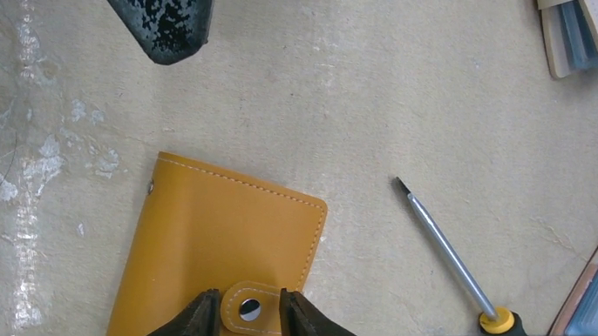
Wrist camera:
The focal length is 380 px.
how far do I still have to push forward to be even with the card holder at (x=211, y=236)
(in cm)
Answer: About 1.5 centimeters along the axis.
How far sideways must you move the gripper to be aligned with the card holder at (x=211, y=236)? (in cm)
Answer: 1.6 centimeters left, roughly.
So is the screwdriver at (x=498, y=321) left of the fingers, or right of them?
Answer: The screwdriver at (x=498, y=321)? right.
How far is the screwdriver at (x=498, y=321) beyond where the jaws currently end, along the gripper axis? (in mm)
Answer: 17 millimeters forward.
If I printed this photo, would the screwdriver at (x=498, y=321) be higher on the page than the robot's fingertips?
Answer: No.
